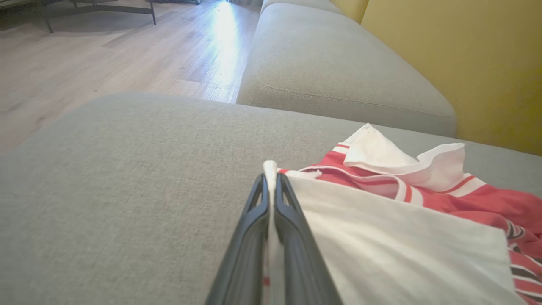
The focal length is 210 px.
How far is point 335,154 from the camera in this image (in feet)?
0.669

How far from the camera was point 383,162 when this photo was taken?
0.190 metres

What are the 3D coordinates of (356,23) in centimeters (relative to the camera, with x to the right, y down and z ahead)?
(43.7, -70.4, 103.6)

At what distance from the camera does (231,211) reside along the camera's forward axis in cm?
17.3

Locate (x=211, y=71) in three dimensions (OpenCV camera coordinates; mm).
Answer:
(-355, -540, 1232)

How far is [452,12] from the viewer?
592mm

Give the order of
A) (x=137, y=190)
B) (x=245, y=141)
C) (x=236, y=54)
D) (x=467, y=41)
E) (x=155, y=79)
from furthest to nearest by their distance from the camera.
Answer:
(x=236, y=54) → (x=155, y=79) → (x=467, y=41) → (x=245, y=141) → (x=137, y=190)

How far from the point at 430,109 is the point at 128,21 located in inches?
88.15

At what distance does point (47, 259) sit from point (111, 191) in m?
0.062

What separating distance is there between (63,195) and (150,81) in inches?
41.95

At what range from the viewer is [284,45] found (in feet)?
1.915

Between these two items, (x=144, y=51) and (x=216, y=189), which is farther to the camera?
(x=144, y=51)

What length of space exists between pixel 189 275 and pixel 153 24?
218.1 centimetres

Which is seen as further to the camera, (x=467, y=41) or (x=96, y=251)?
(x=467, y=41)

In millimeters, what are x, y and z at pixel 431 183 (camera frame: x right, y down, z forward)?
(146, 20, 184)

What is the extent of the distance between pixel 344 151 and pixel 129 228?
0.643 ft

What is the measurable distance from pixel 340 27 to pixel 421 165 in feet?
2.910

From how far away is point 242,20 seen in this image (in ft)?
7.275

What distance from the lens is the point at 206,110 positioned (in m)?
0.295

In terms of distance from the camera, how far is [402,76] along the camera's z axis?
0.544 metres

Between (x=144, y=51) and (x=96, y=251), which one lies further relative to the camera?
(x=144, y=51)

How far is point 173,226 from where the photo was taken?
0.159 meters

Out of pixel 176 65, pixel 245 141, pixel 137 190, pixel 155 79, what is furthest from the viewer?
pixel 176 65
